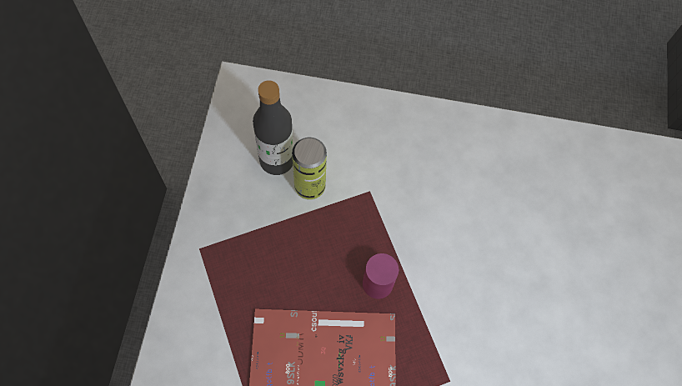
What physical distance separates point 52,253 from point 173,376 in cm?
40.1

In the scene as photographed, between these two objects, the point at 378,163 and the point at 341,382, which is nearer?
the point at 341,382

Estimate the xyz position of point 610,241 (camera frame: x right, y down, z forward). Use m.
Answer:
(0.451, 0.081, 1.174)

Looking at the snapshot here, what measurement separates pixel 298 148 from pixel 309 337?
0.955 ft

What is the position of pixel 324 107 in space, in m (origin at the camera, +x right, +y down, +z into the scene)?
(-0.029, -0.152, 1.253)

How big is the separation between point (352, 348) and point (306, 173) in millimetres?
278

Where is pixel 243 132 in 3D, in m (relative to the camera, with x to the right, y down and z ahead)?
(-0.170, -0.105, 1.229)

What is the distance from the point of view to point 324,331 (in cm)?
109.0

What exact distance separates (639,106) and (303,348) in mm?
1509

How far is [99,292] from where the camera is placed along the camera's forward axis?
1.581 m

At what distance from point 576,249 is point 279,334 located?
50.8 centimetres

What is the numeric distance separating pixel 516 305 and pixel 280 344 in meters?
0.381

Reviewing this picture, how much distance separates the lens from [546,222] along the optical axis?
1183mm

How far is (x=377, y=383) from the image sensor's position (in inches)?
41.84

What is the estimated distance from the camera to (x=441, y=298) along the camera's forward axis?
1.126 meters

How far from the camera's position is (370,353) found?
3.541ft

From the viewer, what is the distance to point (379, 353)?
1080 millimetres

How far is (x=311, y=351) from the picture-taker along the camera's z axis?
1.078 m

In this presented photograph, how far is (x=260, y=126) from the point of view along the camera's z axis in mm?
1062

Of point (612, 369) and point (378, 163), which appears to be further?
point (378, 163)

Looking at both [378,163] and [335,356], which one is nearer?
[335,356]
